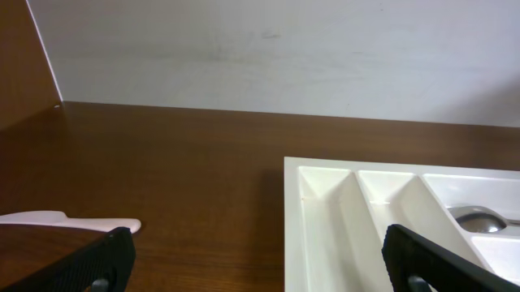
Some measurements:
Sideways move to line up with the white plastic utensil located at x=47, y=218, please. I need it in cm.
26.2 left
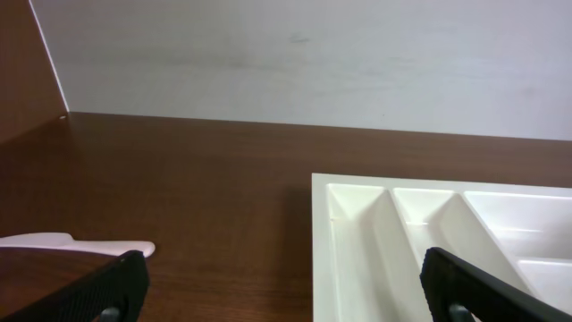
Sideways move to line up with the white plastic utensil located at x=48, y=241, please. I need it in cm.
26.6 left
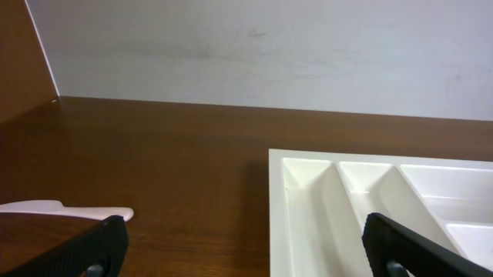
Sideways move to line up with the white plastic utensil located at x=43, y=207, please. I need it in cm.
26.4 left
